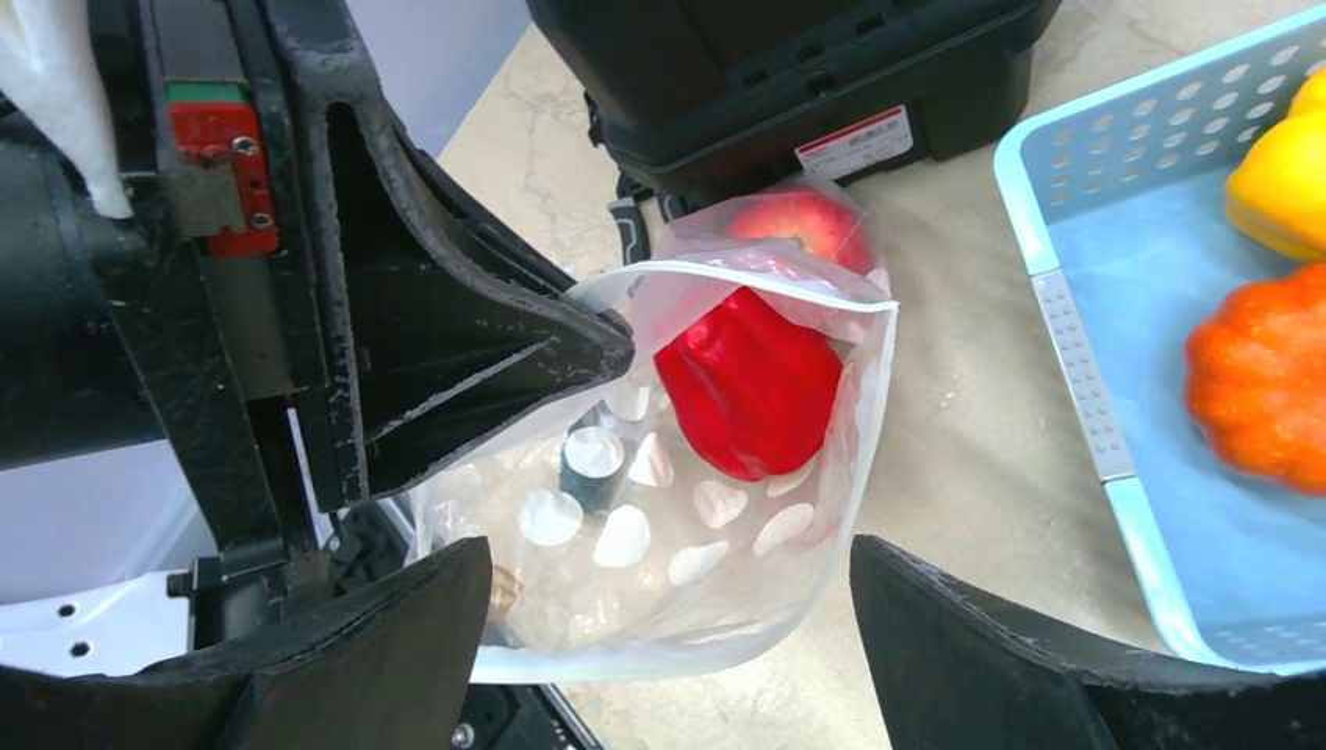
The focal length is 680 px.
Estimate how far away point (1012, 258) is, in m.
0.34
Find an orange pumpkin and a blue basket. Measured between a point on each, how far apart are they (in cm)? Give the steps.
Orange pumpkin: at (1254, 394), depth ≈ 23.8 cm
Blue basket: at (1112, 164), depth ≈ 29.5 cm
Gap in the image plane ≈ 10.1 cm
Depth gap = 29.5 - 23.8 = 5.7 cm
Straight-line distance = √(gap in the image plane² + depth gap²) = √(10.1² + 5.7²) = 11.6 cm
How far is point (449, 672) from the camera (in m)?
0.12
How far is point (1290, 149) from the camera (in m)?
0.24
